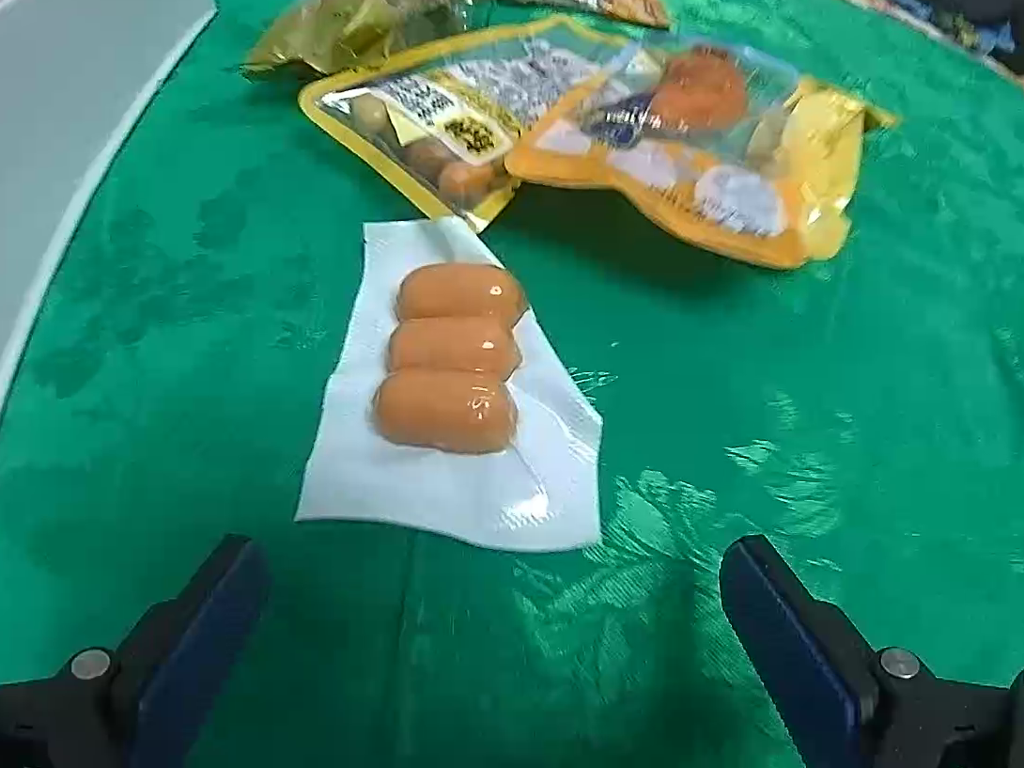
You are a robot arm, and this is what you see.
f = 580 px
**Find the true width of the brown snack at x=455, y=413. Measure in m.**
0.018 metres

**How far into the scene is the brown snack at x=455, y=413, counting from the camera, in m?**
0.132 metres

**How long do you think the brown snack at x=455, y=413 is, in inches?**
1.3 inches

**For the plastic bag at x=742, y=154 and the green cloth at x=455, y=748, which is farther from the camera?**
the plastic bag

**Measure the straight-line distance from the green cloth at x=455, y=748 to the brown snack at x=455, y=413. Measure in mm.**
75 millimetres

